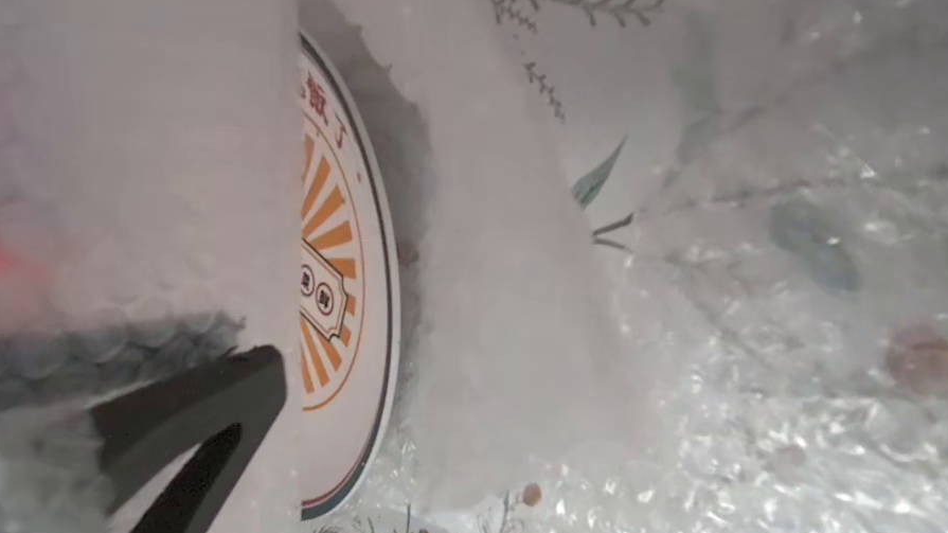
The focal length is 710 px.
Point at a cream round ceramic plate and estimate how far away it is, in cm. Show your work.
Location: (345, 218)
Opposite edges: (347, 496), (350, 100)
Size in the image = sqrt((350 - 347)**2 + (496 - 100)**2) = 396 px
True size ~ 13.4 cm
Distance = focal length * true size / size in the image = 710 * 13.4 / 396 = 24.0 cm
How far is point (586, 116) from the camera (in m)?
0.173
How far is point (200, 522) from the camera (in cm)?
13.3
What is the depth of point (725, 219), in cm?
15.1
